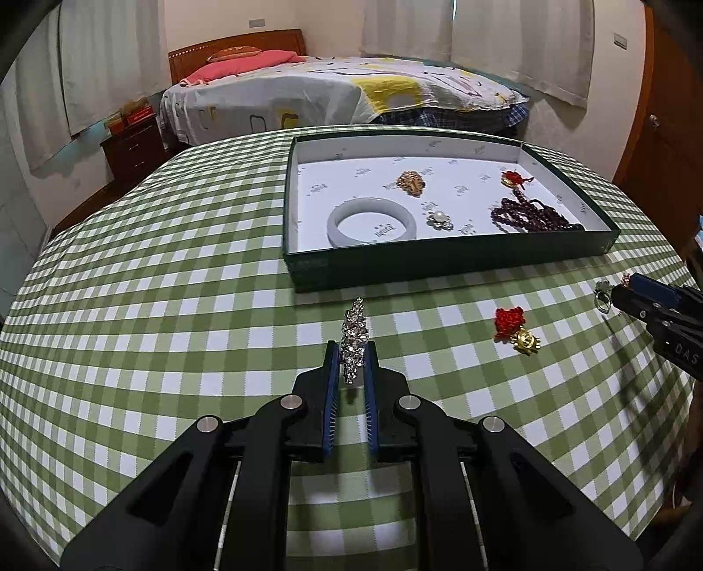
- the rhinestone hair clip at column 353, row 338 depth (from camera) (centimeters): 13.5
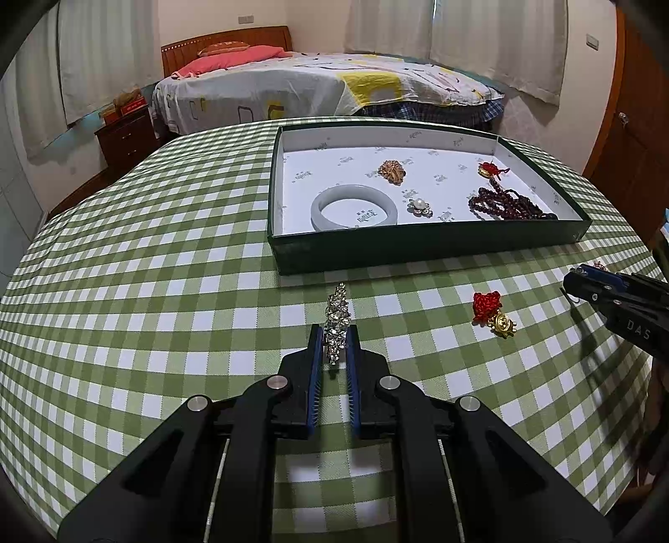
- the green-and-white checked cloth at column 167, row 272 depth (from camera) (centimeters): 17.1
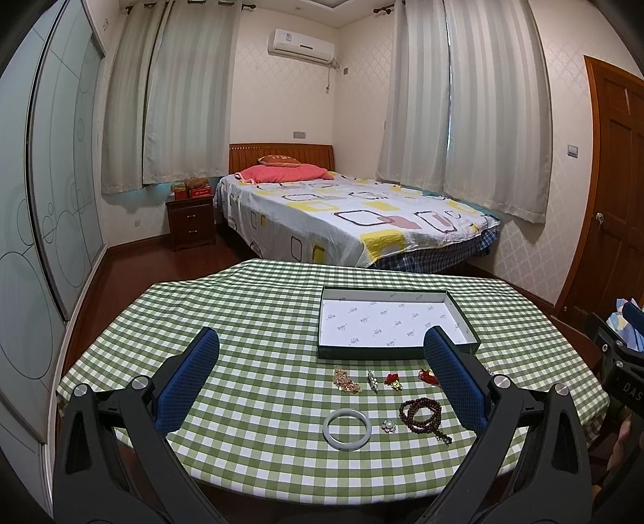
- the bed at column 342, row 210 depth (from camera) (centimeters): 118.8
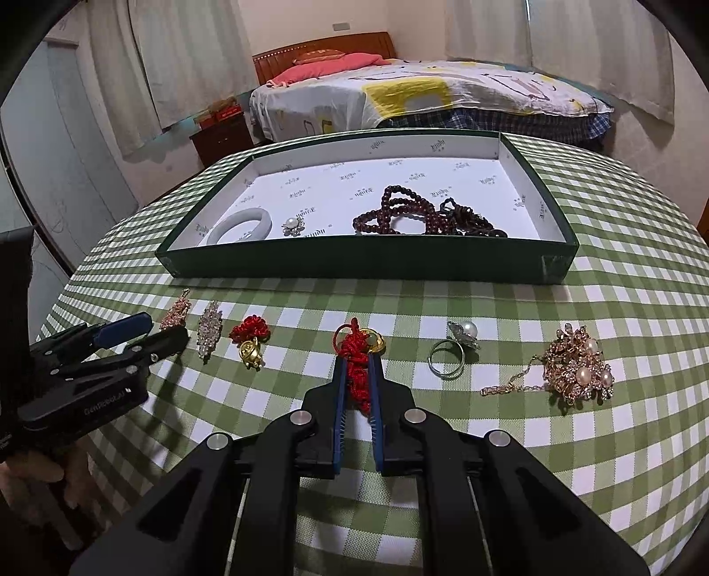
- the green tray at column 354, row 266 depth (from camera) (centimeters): 17.0
